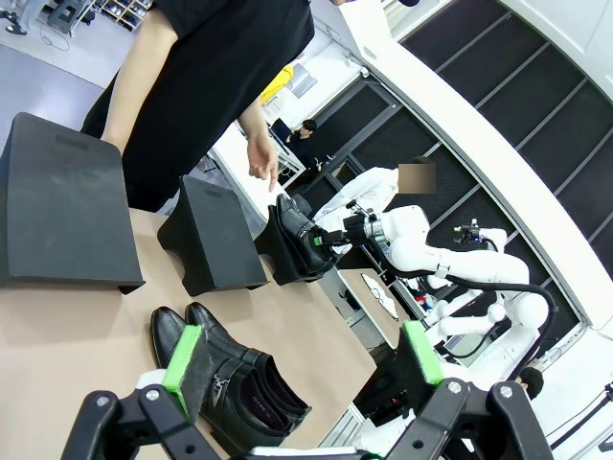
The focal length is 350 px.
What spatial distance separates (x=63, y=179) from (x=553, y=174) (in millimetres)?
4320

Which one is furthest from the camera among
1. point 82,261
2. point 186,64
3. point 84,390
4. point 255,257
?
point 255,257

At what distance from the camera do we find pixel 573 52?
9.891 feet

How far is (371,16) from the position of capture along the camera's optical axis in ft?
12.363

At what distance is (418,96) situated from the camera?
13.589 ft

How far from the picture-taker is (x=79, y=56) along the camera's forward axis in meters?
2.360

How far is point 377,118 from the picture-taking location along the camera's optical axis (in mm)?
4534

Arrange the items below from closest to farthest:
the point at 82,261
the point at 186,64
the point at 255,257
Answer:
1. the point at 82,261
2. the point at 186,64
3. the point at 255,257

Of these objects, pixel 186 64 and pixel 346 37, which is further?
pixel 346 37

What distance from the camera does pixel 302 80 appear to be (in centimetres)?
471.4

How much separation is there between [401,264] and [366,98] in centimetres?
429.7

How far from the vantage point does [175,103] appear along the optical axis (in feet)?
2.254

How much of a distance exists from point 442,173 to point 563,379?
2881 millimetres

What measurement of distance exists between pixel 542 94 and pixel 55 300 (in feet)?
15.658

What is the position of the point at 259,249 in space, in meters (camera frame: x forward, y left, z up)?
(1.054, 0.144, -0.044)

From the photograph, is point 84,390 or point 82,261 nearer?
point 84,390

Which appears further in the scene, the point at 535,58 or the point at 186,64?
the point at 535,58

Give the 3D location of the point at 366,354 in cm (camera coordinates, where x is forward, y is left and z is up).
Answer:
(116.0, -21.1, -41.7)

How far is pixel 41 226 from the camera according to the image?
1.097 ft

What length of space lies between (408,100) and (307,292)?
12.915 ft

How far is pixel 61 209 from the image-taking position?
14.66 inches

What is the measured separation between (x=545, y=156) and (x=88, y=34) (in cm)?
535.0

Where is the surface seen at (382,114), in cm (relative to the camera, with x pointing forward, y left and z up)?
(451.2, -105.2, 166.0)
